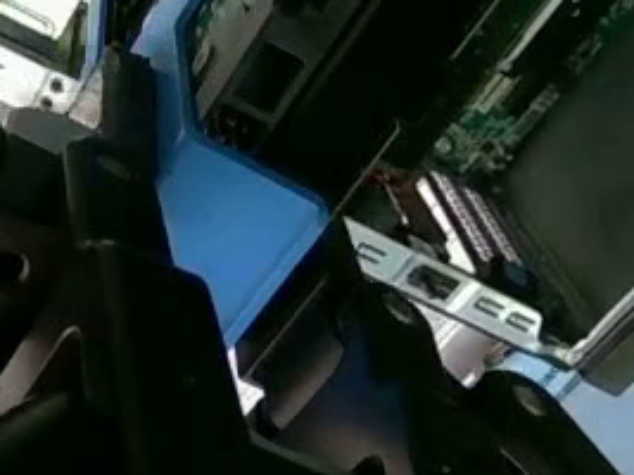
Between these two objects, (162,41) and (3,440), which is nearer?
(3,440)

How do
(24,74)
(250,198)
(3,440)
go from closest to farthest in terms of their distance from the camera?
(3,440)
(250,198)
(24,74)

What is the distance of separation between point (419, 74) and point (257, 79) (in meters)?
0.022

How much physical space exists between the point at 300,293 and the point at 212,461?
61 mm

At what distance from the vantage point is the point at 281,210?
5.14 inches

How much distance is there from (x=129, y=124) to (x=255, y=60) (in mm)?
20

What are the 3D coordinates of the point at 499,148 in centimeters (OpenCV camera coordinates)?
(9.2, -4.7, 51.4)

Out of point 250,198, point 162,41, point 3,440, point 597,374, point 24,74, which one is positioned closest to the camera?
point 3,440

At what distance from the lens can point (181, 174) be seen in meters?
0.126

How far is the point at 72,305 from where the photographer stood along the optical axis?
0.092 m

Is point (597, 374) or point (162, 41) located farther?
point (597, 374)

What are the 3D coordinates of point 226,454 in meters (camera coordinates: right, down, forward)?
(-0.008, 0.018, 0.080)

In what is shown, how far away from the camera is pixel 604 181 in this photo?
1.463ft

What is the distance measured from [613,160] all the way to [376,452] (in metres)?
0.368

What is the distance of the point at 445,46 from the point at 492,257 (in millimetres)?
272

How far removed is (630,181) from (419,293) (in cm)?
12.7

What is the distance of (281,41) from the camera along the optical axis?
0.130 meters

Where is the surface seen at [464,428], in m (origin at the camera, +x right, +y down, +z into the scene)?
(0.015, 0.020, 0.104)

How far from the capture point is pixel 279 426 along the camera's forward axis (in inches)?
5.08

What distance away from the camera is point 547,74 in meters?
0.494

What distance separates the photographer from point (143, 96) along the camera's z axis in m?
0.141

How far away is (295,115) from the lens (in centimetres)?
13.3
